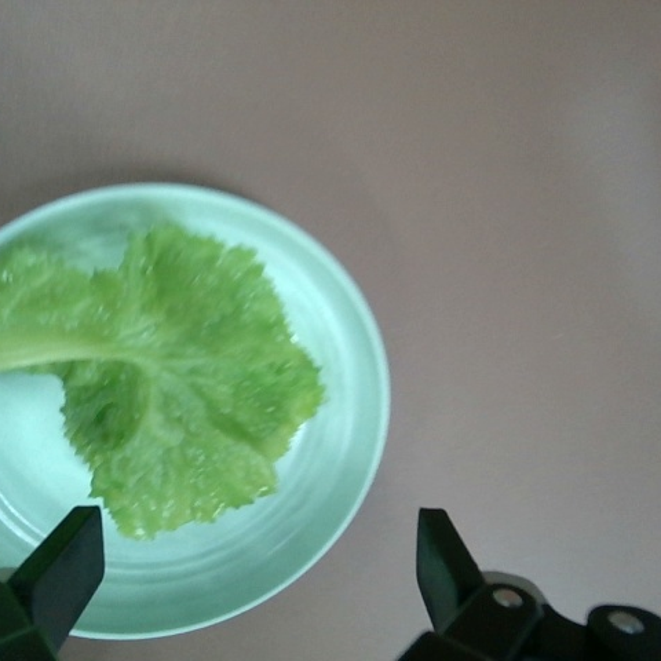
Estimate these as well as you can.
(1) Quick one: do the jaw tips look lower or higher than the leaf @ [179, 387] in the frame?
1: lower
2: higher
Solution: 1
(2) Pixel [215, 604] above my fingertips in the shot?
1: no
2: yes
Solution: 1
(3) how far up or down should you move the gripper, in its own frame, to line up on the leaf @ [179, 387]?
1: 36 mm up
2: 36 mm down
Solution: 1
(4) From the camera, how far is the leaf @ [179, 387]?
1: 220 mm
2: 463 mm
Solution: 1
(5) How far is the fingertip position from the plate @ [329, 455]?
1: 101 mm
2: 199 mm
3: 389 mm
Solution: 1
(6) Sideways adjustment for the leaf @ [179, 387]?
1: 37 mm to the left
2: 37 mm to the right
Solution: 1
